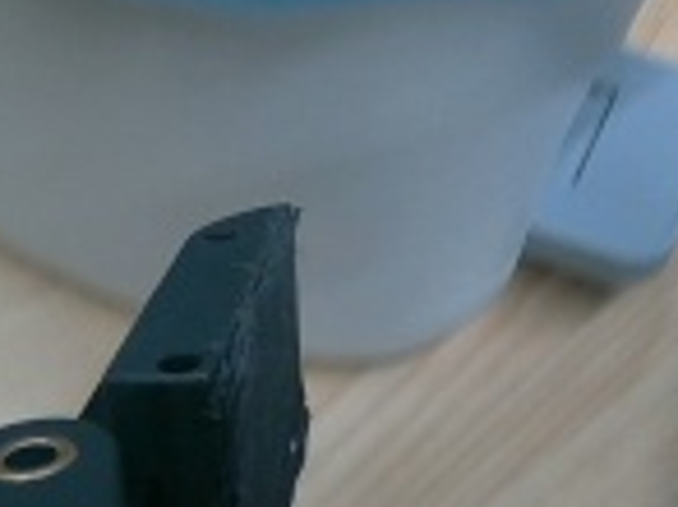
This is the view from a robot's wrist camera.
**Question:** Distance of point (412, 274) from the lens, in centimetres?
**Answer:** 21.6 centimetres

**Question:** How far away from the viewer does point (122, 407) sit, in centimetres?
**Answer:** 8.2 centimetres

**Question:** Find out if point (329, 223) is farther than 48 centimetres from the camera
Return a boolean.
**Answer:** False

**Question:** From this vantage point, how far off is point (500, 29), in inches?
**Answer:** 6.2 inches

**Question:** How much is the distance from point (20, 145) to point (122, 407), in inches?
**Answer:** 5.3 inches

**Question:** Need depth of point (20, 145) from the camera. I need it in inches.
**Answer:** 8.1 inches

